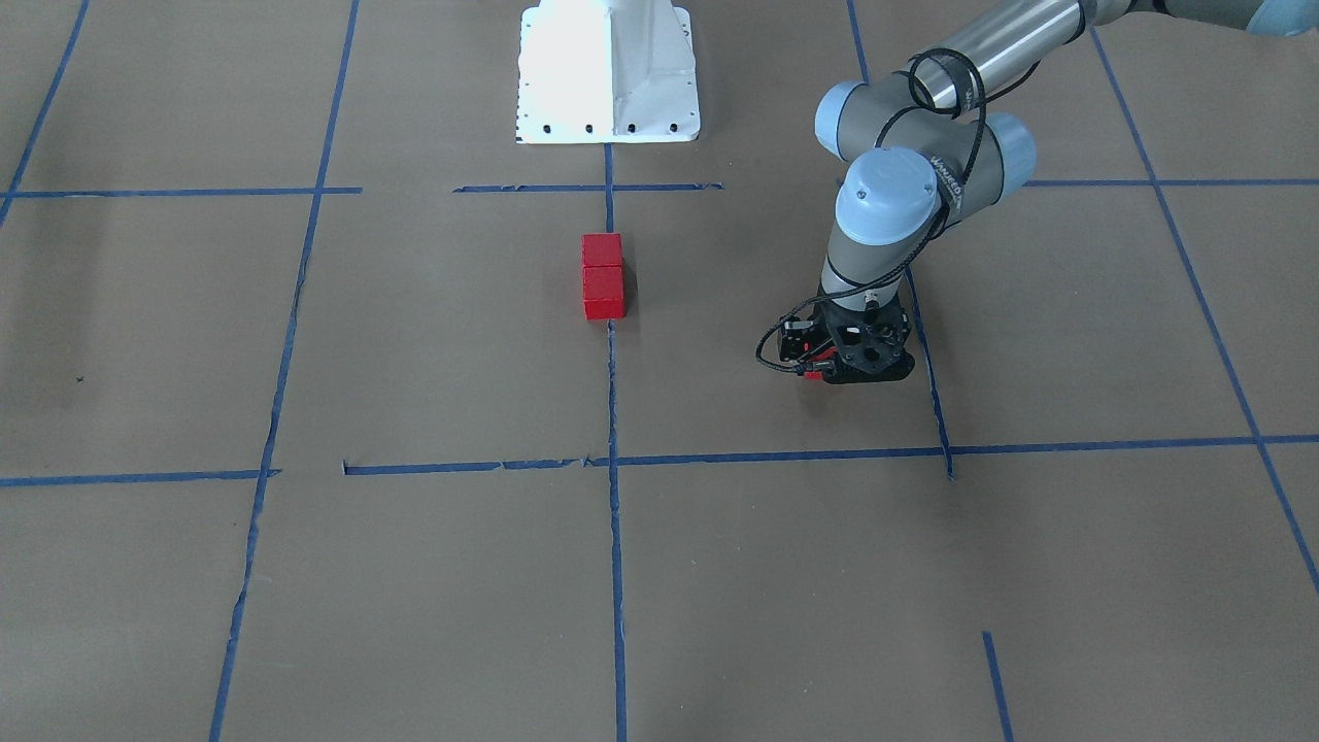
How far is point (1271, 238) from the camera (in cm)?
101.5
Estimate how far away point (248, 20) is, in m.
1.094
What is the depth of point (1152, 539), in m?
0.821
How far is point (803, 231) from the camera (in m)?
0.979
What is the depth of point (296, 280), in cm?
91.6
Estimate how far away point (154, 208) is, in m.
0.952
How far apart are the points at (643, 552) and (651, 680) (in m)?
0.131
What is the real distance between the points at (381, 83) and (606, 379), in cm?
59.0
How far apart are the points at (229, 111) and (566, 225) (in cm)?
52.1
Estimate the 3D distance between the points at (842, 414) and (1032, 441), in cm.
23.3
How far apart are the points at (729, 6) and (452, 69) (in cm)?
44.9
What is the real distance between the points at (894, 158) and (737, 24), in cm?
66.8
